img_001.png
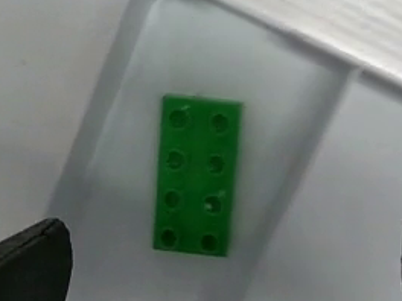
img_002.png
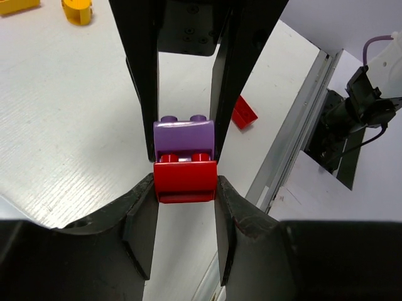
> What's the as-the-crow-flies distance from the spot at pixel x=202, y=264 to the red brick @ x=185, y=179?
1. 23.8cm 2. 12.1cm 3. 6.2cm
1
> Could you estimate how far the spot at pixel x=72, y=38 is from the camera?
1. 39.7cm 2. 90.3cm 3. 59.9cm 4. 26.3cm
1
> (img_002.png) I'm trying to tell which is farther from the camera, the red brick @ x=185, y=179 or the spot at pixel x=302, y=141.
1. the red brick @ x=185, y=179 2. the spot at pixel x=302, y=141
2
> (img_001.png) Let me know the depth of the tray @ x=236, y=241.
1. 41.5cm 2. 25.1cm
2
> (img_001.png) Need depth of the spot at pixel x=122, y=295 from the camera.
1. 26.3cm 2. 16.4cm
1
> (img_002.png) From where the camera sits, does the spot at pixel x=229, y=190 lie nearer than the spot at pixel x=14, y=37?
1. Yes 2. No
1
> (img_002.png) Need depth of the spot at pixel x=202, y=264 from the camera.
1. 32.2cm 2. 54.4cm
1
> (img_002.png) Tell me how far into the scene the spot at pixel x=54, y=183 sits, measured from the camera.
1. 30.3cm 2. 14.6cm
1
